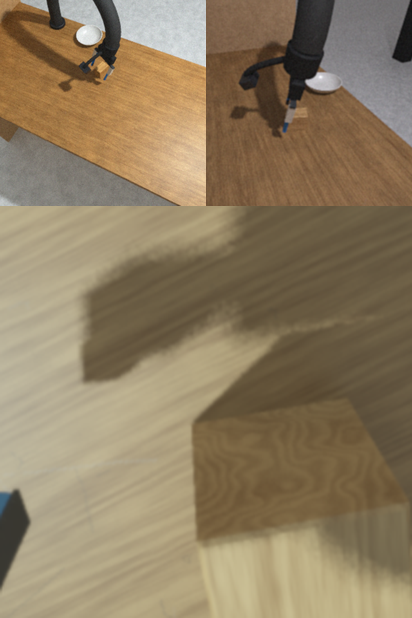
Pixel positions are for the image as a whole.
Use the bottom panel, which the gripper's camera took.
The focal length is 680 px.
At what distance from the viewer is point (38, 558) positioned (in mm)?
182

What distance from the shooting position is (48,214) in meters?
0.147

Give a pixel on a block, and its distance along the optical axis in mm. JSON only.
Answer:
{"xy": [306, 569], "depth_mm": 125}

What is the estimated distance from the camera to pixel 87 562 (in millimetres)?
183

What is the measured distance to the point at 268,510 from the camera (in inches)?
5.00

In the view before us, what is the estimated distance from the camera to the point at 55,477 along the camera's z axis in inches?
6.80
